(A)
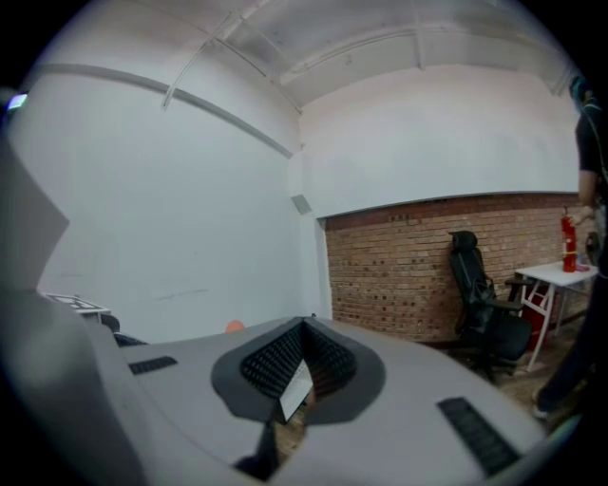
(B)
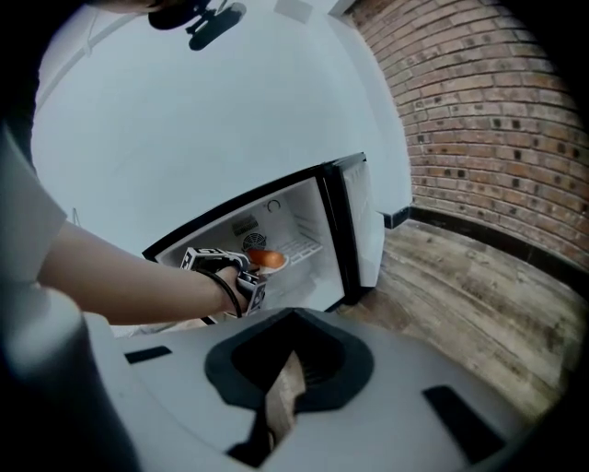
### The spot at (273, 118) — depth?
0.50 meters

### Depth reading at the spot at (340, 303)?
0.48 meters

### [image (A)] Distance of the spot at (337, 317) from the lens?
1.50 meters

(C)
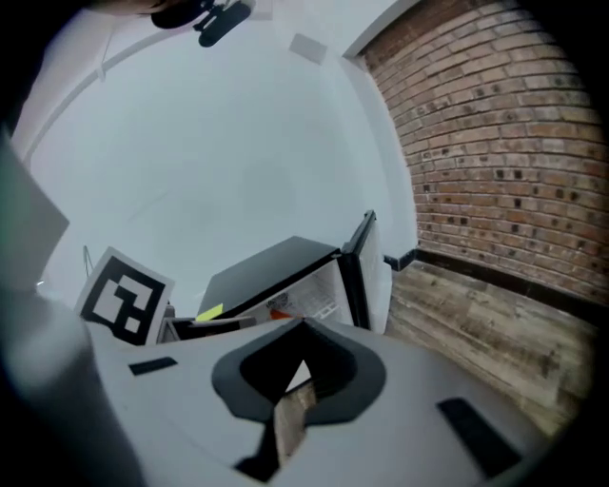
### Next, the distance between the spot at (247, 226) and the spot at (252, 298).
0.39 meters

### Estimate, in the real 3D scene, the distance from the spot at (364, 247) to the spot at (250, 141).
0.65 meters

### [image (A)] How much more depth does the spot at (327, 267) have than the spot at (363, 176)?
0.36 meters

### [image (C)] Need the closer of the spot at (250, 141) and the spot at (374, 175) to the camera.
the spot at (250, 141)

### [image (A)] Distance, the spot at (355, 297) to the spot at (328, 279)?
0.35 meters

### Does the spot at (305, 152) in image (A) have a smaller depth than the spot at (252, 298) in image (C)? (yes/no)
no

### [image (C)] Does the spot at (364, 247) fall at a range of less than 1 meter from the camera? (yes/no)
yes

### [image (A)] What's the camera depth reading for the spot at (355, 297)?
1.39 meters

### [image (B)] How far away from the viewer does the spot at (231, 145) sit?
0.48 meters

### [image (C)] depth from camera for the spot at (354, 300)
0.40 meters

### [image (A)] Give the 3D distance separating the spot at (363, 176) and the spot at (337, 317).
1.50 meters

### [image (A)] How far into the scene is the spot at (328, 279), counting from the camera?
1.55 meters

